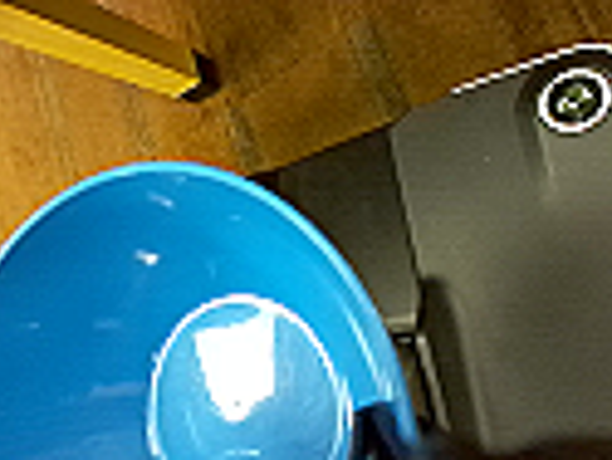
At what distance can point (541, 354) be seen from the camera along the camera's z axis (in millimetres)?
379

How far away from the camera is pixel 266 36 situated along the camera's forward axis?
883 millimetres

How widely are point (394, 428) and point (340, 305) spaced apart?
4.3 centimetres

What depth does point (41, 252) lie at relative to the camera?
0.541ft

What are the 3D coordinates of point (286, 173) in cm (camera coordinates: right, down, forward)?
(-2.6, -7.8, 61.1)

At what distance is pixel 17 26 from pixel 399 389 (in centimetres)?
77.0

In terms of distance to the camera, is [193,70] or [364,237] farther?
[193,70]

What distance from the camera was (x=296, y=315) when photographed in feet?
0.571

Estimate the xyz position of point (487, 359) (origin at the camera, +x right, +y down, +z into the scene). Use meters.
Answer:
(0.165, 0.119, 0.398)

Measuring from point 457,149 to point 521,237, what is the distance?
10.5 cm

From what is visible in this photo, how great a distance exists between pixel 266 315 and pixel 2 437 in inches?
4.07

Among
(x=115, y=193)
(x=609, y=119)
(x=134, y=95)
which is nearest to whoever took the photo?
(x=115, y=193)

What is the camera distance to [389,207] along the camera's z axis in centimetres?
50.3

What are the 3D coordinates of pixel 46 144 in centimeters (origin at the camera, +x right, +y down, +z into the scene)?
(-74.3, -24.7, 129.5)

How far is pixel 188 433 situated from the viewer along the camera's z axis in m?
0.188

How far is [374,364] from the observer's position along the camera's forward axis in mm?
126

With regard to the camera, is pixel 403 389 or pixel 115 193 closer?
pixel 403 389

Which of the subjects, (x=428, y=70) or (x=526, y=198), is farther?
(x=428, y=70)

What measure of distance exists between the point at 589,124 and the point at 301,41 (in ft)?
1.973

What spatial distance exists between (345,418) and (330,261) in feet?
0.214

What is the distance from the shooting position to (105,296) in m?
0.181

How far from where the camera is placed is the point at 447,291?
423 millimetres

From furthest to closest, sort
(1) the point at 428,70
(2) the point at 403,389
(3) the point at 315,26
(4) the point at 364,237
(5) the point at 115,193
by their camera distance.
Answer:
(3) the point at 315,26 > (1) the point at 428,70 > (4) the point at 364,237 > (5) the point at 115,193 > (2) the point at 403,389
